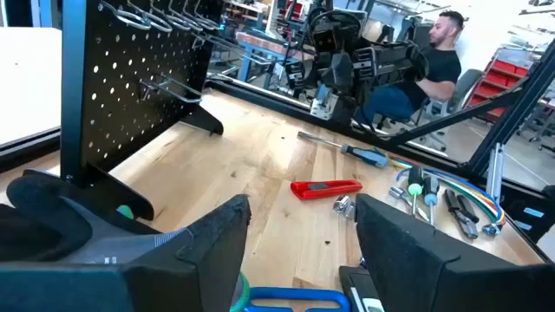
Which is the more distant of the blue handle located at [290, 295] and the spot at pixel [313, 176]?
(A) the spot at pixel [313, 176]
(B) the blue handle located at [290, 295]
A

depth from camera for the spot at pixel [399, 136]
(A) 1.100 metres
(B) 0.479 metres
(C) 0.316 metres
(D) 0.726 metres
D

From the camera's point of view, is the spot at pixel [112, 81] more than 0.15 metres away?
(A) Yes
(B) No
A

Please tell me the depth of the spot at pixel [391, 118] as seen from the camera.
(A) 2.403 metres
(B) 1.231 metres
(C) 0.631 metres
A

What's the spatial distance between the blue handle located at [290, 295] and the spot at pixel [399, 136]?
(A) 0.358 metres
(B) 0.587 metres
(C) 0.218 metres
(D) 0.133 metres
B

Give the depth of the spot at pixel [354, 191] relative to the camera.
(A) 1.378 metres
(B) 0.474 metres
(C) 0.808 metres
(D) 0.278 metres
B

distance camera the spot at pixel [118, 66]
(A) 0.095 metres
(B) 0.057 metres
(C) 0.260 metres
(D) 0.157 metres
C

